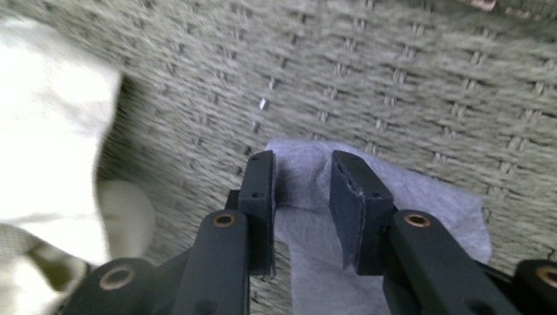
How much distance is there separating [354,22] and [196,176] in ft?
0.322

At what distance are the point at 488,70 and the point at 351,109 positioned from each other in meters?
0.056

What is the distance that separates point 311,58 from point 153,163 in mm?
88

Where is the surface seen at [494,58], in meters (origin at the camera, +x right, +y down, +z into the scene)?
(0.088, -0.040, 0.115)

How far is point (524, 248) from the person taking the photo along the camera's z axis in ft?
0.364

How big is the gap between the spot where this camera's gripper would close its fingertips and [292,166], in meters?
0.014

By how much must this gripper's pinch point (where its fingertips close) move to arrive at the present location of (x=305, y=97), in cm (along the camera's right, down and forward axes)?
(0.3, -3.2, 1.3)

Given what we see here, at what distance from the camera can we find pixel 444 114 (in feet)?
0.383

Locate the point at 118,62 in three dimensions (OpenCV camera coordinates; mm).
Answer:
(-79, -47, 141)

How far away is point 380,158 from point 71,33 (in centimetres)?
16.5

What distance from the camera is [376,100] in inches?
4.80

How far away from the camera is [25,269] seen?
0.383 feet

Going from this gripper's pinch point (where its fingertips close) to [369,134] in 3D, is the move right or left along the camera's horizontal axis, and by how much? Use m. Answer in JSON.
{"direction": "right", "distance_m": 0.030}

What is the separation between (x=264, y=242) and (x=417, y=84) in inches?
3.67

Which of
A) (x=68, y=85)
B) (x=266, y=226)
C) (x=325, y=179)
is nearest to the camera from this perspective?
(x=266, y=226)

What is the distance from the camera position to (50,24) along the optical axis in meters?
0.148

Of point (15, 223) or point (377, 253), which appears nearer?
point (377, 253)

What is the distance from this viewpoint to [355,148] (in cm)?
12.1

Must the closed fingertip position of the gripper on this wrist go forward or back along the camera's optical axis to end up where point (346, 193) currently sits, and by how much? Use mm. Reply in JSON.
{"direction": "back", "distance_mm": 30}

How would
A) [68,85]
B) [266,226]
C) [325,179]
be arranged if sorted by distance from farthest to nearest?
[68,85]
[325,179]
[266,226]

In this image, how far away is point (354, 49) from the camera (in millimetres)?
123

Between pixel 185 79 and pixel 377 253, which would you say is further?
pixel 185 79

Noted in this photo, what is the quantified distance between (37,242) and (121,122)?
0.204 feet

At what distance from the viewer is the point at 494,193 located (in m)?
0.113

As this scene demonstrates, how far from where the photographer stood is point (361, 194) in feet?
0.237

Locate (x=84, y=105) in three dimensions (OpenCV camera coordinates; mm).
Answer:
(-81, -21, 118)
